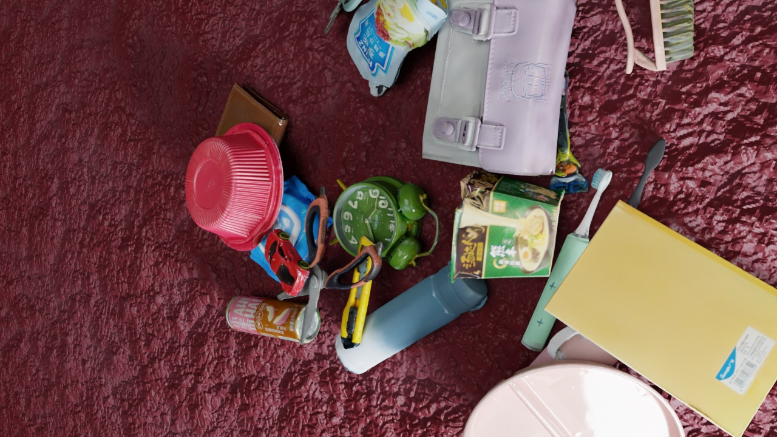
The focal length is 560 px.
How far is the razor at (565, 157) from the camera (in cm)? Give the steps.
Opposite edges: (566, 71), (565, 193)
Real size parallel to the image plane ≈ 13.7 cm
Size in the image = √((566 - 565)² + (193 - 71)²) = 122 px
Depth = focal length · real size / size in the image = 560 · 13.7 / 122 = 62.9 cm
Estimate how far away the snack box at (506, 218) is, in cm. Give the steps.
Opposite edges: (453, 224), (557, 224)
Real size parallel to the image plane ≈ 11.6 cm
Size in the image = 557 - 453 = 104 px
Depth = focal length · real size / size in the image = 560 · 11.6 / 104 = 62.5 cm
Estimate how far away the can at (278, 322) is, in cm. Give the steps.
Opposite edges: (225, 309), (320, 327)
Real size parallel to the image plane ≈ 14.6 cm
Size in the image = √((320 - 225)² + (327 - 309)²) = 97 px
Depth = focal length · real size / size in the image = 560 · 14.6 / 97 = 84.3 cm
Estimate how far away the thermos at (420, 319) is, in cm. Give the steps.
Opposite edges: (339, 359), (484, 279)
Real size parallel to the image plane ≈ 21.5 cm
Size in the image = √((484 - 339)² + (359 - 279)²) = 166 px
Depth = focal length · real size / size in the image = 560 · 21.5 / 166 = 72.5 cm
